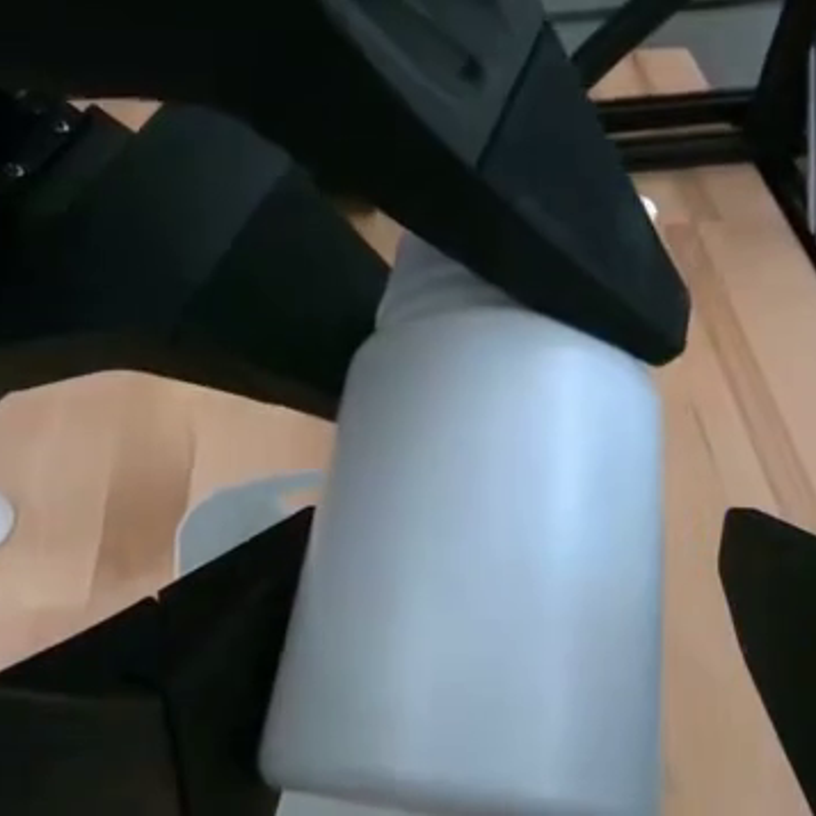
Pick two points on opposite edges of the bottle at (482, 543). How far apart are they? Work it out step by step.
Real size ~ 3.9 cm
Endpoints: (321, 506), (662, 586)
Apparent size = sqrt((662 - 321)**2 + (586 - 506)**2) = 350 px
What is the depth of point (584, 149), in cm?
8.0
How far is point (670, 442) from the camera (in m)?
0.439
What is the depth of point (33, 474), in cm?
44.1
